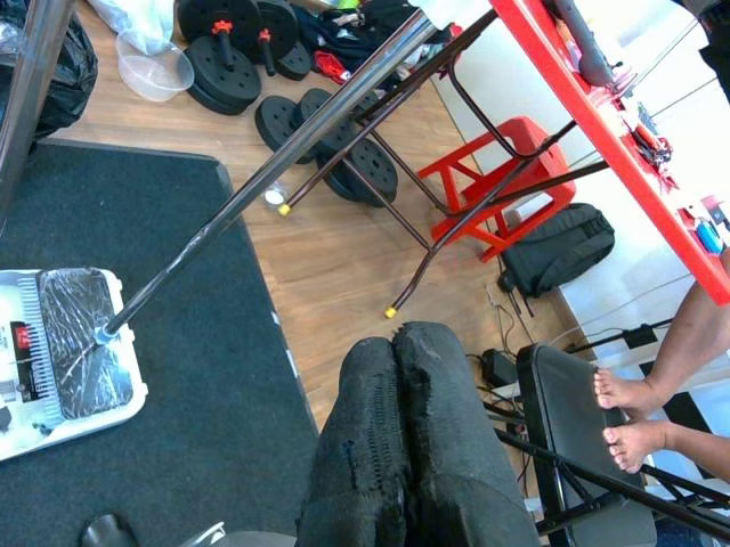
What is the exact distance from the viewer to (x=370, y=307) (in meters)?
1.221

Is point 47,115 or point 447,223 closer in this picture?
point 47,115

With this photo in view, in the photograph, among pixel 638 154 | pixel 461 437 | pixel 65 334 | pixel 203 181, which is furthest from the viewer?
pixel 203 181

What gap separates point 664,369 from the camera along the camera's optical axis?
100.7 cm

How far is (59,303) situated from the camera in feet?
2.079

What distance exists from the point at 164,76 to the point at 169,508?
35.19 inches

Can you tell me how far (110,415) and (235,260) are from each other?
0.410m

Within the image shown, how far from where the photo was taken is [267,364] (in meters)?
0.923

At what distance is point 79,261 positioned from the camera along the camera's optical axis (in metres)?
0.754

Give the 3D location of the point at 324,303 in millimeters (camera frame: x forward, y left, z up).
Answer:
(1109, 115, -84)

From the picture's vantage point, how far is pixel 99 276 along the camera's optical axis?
0.696 meters

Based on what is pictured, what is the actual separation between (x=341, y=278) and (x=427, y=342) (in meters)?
1.108

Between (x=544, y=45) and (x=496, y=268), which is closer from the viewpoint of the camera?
(x=544, y=45)

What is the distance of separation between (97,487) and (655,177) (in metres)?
0.975

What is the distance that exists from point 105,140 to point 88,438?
55.2 cm

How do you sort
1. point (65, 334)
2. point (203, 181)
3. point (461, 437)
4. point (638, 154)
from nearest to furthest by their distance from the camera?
point (461, 437) < point (65, 334) < point (638, 154) < point (203, 181)

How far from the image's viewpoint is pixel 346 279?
3.939 feet

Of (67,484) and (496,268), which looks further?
(496,268)

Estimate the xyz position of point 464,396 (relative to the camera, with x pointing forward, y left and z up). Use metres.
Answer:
(0.073, -0.015, -0.020)

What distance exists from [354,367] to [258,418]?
84.7 cm

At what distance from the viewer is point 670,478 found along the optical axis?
99.5 cm

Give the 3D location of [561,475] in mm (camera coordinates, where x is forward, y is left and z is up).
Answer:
(813, -337, -370)

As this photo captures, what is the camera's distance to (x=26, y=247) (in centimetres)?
70.6
